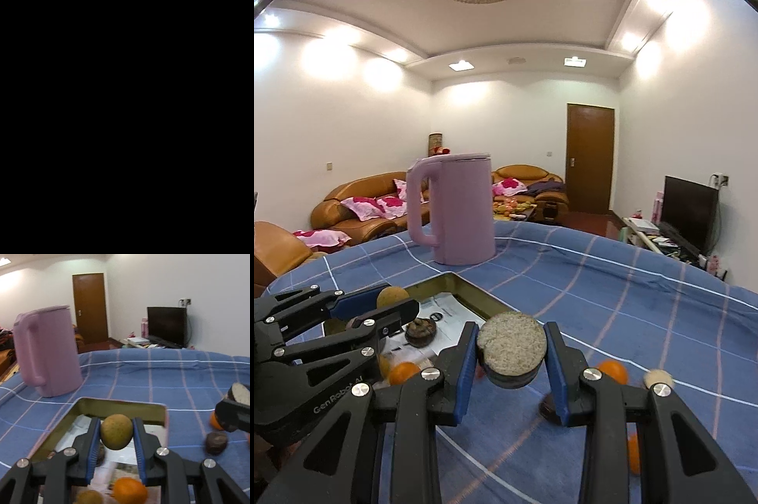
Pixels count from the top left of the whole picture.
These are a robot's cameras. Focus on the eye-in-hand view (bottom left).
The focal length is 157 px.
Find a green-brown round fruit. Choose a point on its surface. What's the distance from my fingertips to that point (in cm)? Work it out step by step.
Where the fingertips would meet: at (116, 423), depth ≈ 13.1 cm
Green-brown round fruit: at (116, 431), depth ≈ 10.5 cm
Ahead = object depth - fingertip depth = 10.5 - 13.1 = -2.6 cm
Right of the fingertips ≈ 0.0 cm
Down from the fingertips ≈ -0.1 cm
Total distance = √(ahead² + right² + down²) = √((-2.6)² + 0.0² + (-0.1)²) = 2.6 cm
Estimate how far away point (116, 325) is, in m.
3.858
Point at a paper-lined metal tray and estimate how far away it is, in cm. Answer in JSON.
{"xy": [121, 406], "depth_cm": 25.3}
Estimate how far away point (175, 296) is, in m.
1.628
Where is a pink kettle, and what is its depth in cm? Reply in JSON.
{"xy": [48, 351], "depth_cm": 32.4}
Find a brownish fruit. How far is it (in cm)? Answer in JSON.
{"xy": [90, 501], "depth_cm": 12.4}
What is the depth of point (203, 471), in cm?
6.0
